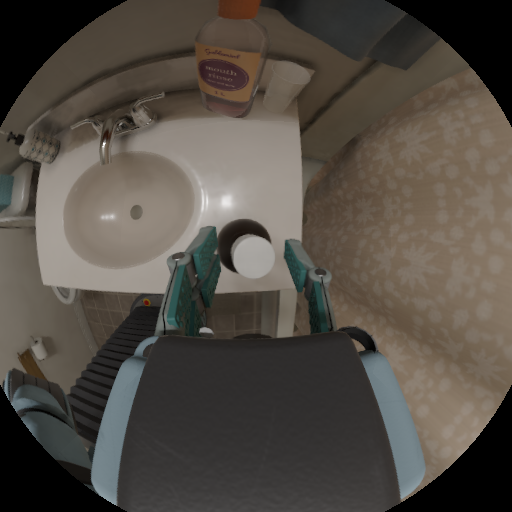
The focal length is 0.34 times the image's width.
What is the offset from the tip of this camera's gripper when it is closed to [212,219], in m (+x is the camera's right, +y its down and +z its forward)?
(-0.078, -0.071, 0.180)

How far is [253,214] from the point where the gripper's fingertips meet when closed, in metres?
0.209

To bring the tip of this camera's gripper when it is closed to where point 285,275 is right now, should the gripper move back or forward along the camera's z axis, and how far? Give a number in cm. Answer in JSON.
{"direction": "forward", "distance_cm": 22.7}

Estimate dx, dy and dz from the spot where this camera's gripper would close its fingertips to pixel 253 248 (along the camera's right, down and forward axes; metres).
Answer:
(0.002, -0.008, -0.004)

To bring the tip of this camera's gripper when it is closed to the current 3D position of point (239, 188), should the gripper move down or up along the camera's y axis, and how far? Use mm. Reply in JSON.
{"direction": "up", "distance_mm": 131}

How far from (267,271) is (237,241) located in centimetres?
3.6

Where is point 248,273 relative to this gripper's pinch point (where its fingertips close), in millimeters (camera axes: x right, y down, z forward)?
(-2, 11, -1)

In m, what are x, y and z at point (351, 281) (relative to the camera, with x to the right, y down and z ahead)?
(0.254, 0.068, 0.408)

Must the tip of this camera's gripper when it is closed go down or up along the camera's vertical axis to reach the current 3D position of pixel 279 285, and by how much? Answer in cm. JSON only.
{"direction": "down", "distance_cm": 6.0}

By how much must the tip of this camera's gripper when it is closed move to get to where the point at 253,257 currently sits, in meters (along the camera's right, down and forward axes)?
(0.001, -0.001, -0.003)

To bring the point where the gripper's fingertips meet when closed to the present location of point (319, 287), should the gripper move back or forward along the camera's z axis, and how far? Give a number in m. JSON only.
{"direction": "back", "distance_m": 0.044}

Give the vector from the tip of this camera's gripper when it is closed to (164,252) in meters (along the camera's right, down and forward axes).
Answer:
(-0.177, -0.009, 0.175)

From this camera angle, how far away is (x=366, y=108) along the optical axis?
0.262 meters

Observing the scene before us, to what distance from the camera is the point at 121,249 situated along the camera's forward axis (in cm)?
36.0

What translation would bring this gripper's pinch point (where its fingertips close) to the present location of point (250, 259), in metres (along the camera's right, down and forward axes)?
(-0.001, 0.000, -0.003)

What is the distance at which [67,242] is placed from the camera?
0.247m

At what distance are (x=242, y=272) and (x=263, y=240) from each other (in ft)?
0.095

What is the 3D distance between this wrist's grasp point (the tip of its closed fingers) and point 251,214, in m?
0.209

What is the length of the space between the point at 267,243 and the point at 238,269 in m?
0.029

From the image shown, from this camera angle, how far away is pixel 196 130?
0.890ft
